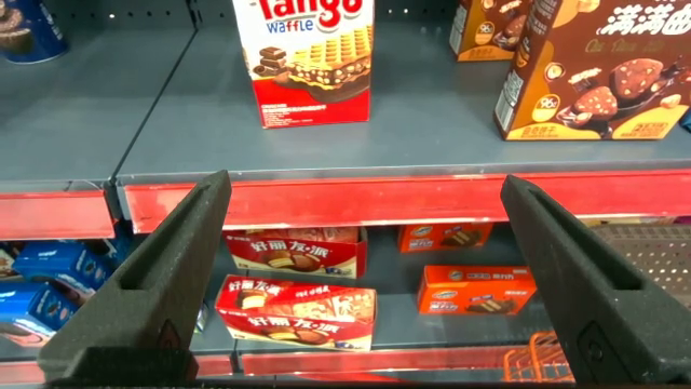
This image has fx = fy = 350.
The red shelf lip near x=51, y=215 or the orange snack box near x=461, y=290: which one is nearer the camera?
Of the red shelf lip near x=51, y=215 and the orange snack box near x=461, y=290, the one in front from the camera's view is the red shelf lip.
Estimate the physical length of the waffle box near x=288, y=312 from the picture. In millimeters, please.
Judging from the image, the waffle box near x=288, y=312 is about 231 mm long.
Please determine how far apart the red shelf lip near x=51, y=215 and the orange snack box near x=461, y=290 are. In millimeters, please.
The red shelf lip near x=51, y=215 and the orange snack box near x=461, y=290 sit about 525 mm from each other.
